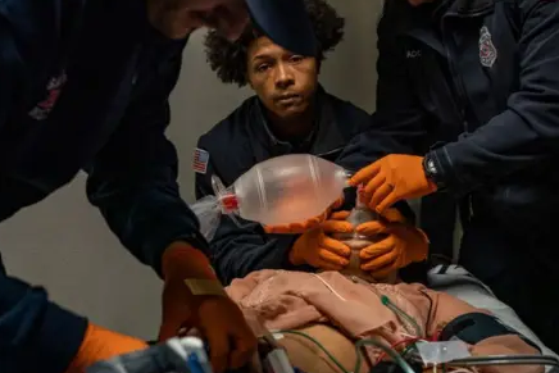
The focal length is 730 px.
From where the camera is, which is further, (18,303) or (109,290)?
(109,290)

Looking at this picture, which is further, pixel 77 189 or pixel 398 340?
pixel 77 189

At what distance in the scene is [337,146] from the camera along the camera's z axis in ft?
6.25

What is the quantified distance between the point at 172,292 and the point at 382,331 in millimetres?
425

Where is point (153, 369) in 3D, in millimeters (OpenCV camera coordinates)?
(-152, 220, 884)

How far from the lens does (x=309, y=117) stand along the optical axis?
196 cm

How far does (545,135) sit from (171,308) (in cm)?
80

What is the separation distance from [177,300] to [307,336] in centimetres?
30

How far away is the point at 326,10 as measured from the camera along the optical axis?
211 cm

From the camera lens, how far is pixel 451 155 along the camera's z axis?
58.3 inches

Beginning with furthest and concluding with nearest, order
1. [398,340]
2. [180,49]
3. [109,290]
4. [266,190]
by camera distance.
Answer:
1. [109,290]
2. [266,190]
3. [398,340]
4. [180,49]

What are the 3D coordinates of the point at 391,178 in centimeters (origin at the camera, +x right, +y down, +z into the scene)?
(24, -2, 154)

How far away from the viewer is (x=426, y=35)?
1.63m

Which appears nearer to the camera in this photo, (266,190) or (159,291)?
(266,190)

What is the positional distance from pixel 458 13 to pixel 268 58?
54 centimetres

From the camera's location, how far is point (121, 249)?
7.01ft

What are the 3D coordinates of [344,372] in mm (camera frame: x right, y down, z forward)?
(114, 328, 1295)

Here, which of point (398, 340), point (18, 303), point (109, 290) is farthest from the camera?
point (109, 290)

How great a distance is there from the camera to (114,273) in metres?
2.14

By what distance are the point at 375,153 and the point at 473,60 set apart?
0.34 meters

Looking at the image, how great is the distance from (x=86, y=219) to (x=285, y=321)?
874 mm

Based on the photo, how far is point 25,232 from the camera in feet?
6.36

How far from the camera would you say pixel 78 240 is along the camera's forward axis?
6.71ft
